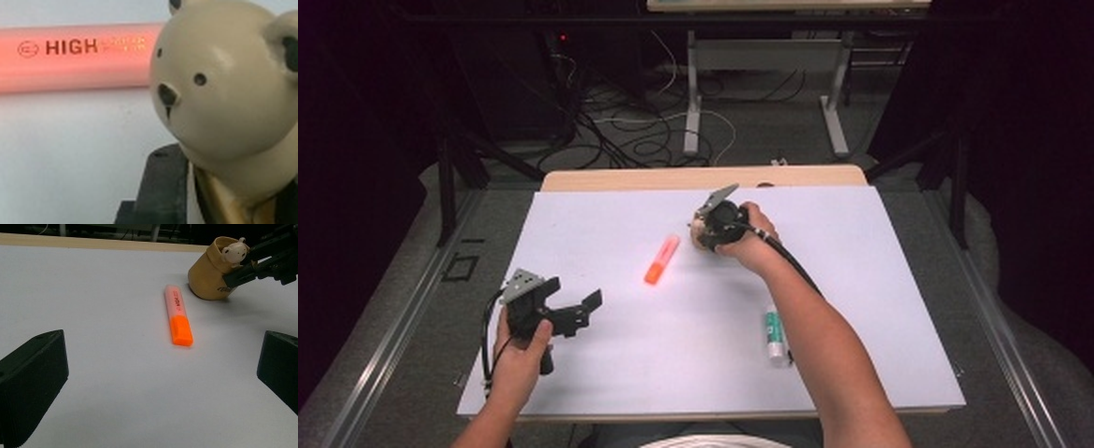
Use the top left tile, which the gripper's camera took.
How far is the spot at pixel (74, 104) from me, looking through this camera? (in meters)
0.168

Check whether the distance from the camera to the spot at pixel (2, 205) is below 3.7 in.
no

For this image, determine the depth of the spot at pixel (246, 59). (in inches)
2.6

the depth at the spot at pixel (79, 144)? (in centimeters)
16.0

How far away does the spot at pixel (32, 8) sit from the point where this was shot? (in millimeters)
189

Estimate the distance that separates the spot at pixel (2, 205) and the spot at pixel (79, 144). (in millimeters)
33

